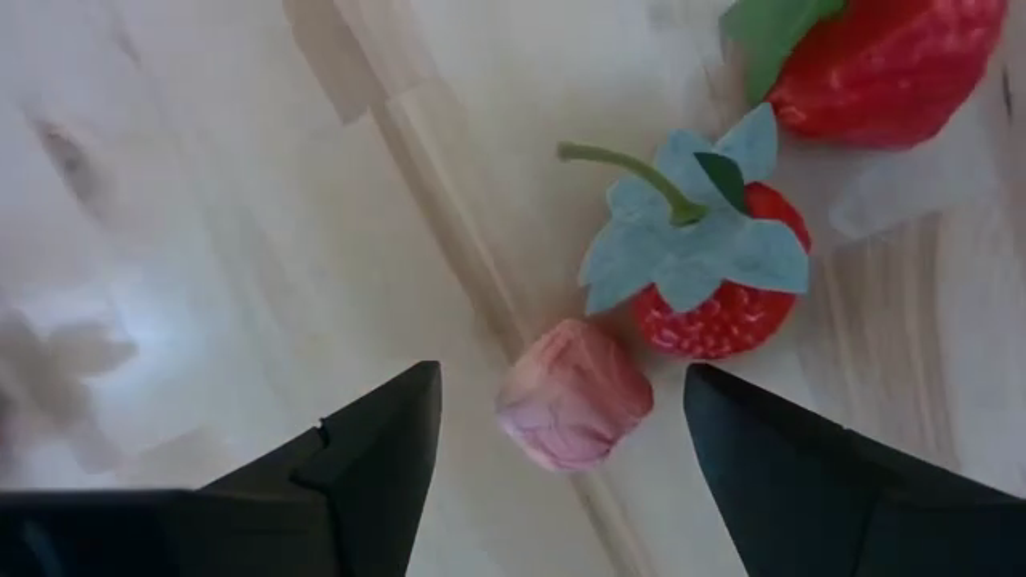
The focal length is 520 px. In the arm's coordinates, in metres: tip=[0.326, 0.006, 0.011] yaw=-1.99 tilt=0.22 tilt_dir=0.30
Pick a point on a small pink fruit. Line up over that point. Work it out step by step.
Small pink fruit: pixel (573, 415)
Spot straight below the gripper: (565, 385)
Offset right in the image ~ 0.002 m
Offset up in the image ~ -0.001 m
Image right, in the arm's axes = (cos(yaw), sin(yaw)) = (cos(-1.99), sin(-1.99)) = (-0.407, -0.913)
Image up, in the arm's axes = (-sin(yaw), cos(yaw)) = (0.913, -0.407)
Move = offset right * image right + offset up * image up = 0.002 * (-0.407, -0.913) + (-0.001) * (0.913, -0.407) = (-0.002, -0.001) m
Target = tip + move = (0.326, 0.006) + (-0.002, -0.001) = (0.324, 0.005) m
Distance to move = sqrt((-0.002)**2 + (-0.001)**2) = 0.002 m
Lined up already (within 0.02 m)? 0.002 < 0.02, so yes
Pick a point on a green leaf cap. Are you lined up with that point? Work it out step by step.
Green leaf cap: pixel (686, 254)
Spot straight below the gripper: (565, 385)
Offset right in the image ~ 0.019 m
Offset up in the image ~ 0.030 m
Image right, in the arm's axes = (cos(yaw), sin(yaw)) = (cos(-1.99), sin(-1.99)) = (-0.407, -0.913)
Image up, in the arm's axes = (-sin(yaw), cos(yaw)) = (0.913, -0.407)
Move = offset right * image right + offset up * image up = 0.019 * (-0.407, -0.913) + 0.030 * (0.913, -0.407) = (0.020, -0.030) m
Target = tip + move = (0.326, 0.006) + (0.020, -0.030) = (0.346, -0.024) m
Distance to move = sqrt(0.020**2 + (-0.030)**2) = 0.036 m
Lined up (within 0.02 m)? 0.036 >= 0.02, so no
